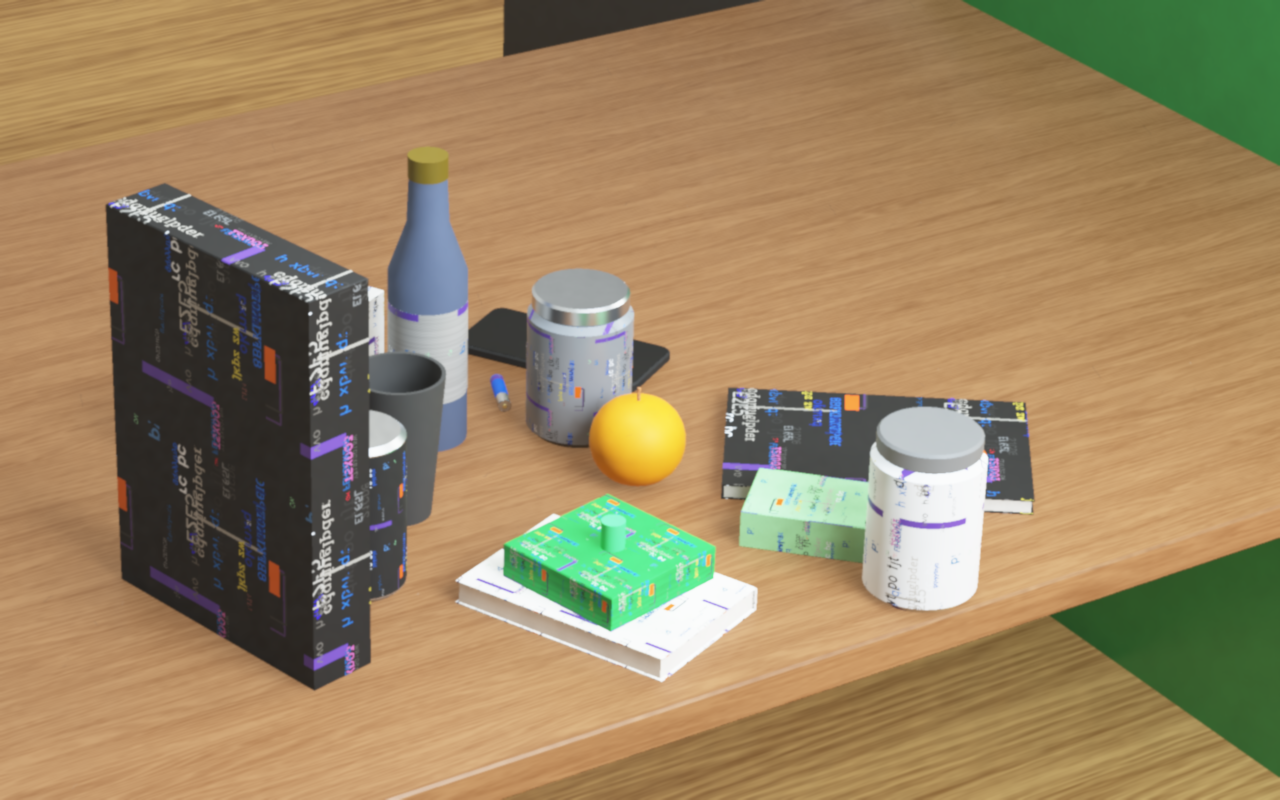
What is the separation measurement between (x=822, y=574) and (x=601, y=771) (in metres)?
0.895

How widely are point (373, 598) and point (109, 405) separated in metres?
0.362

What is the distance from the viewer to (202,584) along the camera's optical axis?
244.8 cm

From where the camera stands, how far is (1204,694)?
3.496 metres

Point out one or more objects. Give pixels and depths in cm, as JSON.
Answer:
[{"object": "bottle", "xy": [431, 287], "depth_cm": 263.3}]

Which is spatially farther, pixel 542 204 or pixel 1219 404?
pixel 542 204

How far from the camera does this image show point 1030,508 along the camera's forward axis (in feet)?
8.658

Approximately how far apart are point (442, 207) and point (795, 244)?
0.503m

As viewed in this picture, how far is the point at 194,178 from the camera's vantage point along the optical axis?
312.8 centimetres

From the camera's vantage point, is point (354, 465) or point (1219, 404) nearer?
point (354, 465)

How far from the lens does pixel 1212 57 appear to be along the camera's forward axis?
326.5 centimetres

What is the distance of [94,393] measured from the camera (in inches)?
108.89

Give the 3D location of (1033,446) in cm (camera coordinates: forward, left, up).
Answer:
(273.5, -30.0, -3.5)

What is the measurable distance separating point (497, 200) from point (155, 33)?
6.632 ft

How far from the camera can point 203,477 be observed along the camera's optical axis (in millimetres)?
2406

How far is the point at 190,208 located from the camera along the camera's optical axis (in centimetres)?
238.0

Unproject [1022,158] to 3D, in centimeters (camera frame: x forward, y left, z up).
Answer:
(322.1, -34.4, 21.7)

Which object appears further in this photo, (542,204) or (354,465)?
(542,204)
